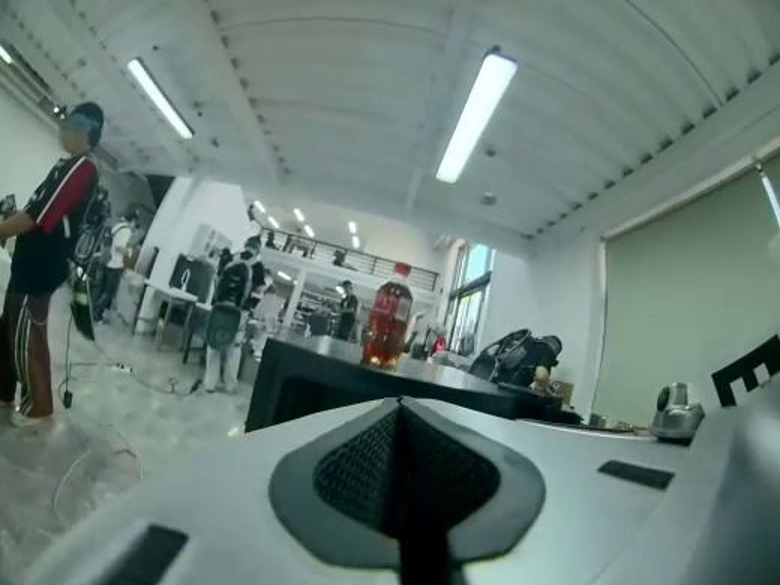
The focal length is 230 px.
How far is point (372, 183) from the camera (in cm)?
283.9
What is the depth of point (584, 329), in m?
1.82
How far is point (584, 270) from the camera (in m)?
1.98
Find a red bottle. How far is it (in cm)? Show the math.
Location: (386, 324)
Edge pixels: (371, 312), (408, 320)
Size in pixels = sqrt((408 - 371)^2 + (320 - 312)^2) = 38 px
Actual size ≈ 5.6 cm
Distance from the camera = focal length * actual size / size in pixels = 230 * 5.6 / 38 = 33.9 cm
